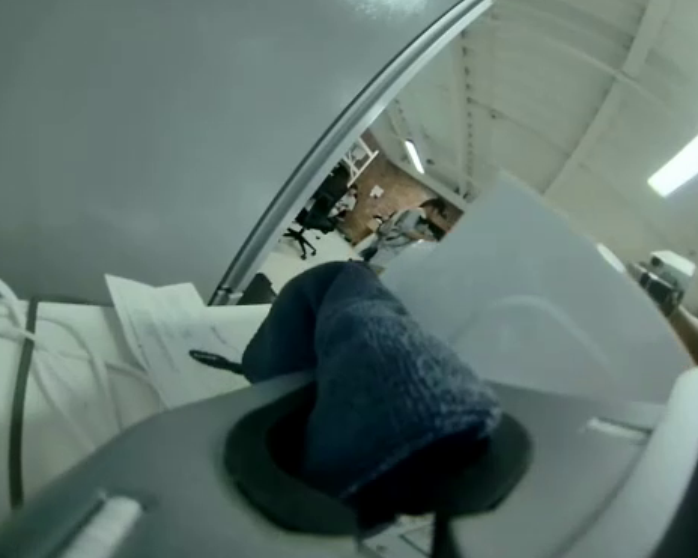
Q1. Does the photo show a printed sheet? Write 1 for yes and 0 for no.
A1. 1

